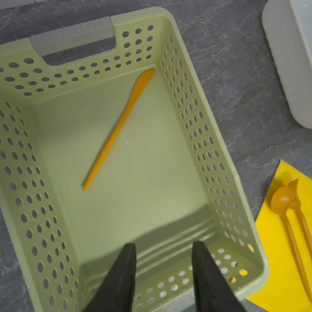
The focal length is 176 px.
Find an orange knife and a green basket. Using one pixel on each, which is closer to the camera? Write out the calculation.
Orange knife: at (118, 129), depth ≈ 24.8 cm
Green basket: at (16, 162), depth ≈ 18.1 cm
Comparison: 18.1 < 24.8
Closer: green basket
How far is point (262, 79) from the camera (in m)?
0.30
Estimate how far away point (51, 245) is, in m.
0.19
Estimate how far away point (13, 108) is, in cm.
20.7
